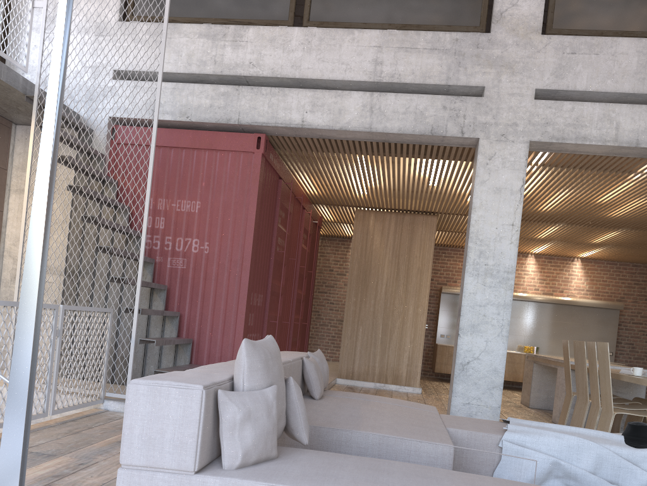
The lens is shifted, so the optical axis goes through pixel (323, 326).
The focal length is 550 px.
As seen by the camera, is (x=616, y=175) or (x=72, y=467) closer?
(x=72, y=467)

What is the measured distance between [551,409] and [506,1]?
6298 mm

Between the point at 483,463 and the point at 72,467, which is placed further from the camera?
the point at 483,463

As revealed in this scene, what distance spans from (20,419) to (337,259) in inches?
469

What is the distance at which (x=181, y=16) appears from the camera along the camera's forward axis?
6587 millimetres

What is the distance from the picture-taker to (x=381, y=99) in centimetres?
615

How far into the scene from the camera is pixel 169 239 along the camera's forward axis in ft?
21.7

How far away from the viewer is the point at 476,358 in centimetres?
600

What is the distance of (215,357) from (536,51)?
4.89 m

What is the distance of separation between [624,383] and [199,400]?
6.94 m

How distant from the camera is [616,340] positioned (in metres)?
12.8

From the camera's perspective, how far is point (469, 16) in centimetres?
613

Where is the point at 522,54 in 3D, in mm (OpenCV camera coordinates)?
(2139, -2920, 5946)

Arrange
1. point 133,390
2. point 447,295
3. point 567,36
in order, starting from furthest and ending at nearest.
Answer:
point 447,295 → point 567,36 → point 133,390

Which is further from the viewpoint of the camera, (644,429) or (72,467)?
(644,429)

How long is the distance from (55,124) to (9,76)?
370 cm

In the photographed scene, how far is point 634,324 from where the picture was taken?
13.2 meters

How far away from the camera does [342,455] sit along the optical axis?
273 centimetres

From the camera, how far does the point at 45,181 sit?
2554 mm

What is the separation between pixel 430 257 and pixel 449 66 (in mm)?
4211

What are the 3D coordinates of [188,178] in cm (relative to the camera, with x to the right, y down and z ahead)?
(-160, -176, 658)

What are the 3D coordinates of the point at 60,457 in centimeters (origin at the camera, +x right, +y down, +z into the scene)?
(-178, 88, 375)

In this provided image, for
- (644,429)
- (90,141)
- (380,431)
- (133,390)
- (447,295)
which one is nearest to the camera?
(133,390)
